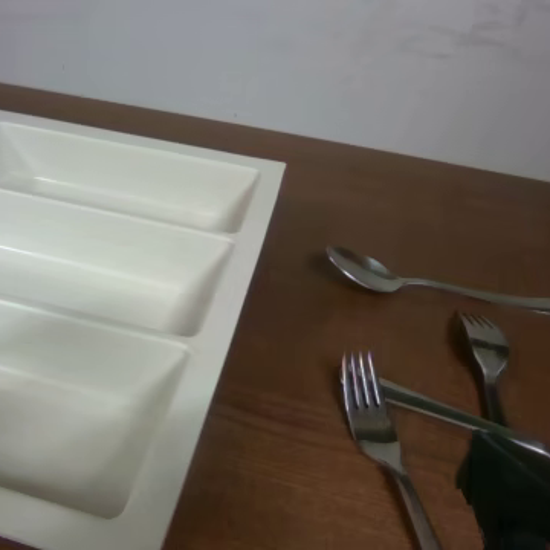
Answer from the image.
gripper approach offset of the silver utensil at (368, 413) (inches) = 6
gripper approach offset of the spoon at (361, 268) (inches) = 11
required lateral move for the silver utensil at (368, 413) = right
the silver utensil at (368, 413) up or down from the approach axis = down
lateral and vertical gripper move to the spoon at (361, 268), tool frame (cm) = 10 right, then 8 down
